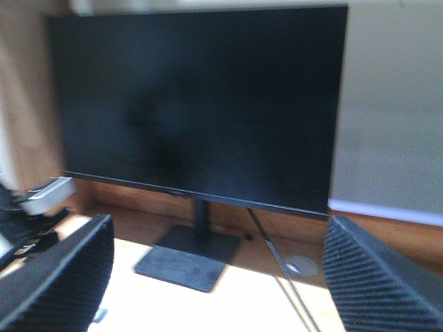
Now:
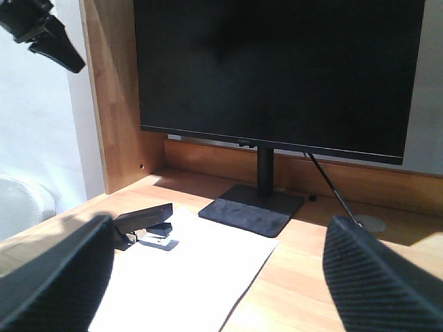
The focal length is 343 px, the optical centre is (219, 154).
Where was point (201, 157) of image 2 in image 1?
[135, 195]
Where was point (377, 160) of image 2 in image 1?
[305, 215]
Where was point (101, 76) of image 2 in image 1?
[14, 121]
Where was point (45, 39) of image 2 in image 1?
out of view
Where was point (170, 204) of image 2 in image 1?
hidden
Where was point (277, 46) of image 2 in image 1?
[206, 101]
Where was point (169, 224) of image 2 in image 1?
hidden
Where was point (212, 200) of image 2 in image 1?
[147, 248]
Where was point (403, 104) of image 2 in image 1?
[327, 165]
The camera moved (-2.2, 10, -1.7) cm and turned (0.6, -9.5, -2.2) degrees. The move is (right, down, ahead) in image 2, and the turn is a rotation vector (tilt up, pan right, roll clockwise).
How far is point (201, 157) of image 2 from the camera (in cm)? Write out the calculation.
Match in image 1: (135, 195)
Lens distortion: small
Corrected for the turn = (135, 195) rotated by (-0.6, 9.5, 2.2) degrees = (192, 195)
Disparity in y = 195 − 157 = 38 px
Pixels from centre = 195 − 154 = 41 px
Depth = (focal length × move down − pixels from centre × move ahead) ÷ disparity = (343 × 10 − 41 × (-1.7)) ÷ 38 = (3430 − (-69.7)) ÷ 38 = 3499.7 ÷ 38 = 92.1 cm
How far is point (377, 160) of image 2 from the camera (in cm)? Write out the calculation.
Match in image 1: (305, 215)
Lens distortion: small
Corrected for the turn = (305, 215) rotated by (-0.6, 9.5, 2.2) degrees = (366, 227)
Disparity in y = 227 − 160 = 67 px
Pixels from centre = 227 − 154 = 73 px
Depth = (focal length × move down − pixels from centre × move ahead) ÷ disparity = (343 × 10 − 73 × (-1.7)) ÷ 67 = (3430 − (-124.1)) ÷ 67 = 3554.1 ÷ 67 = 53.0 cm
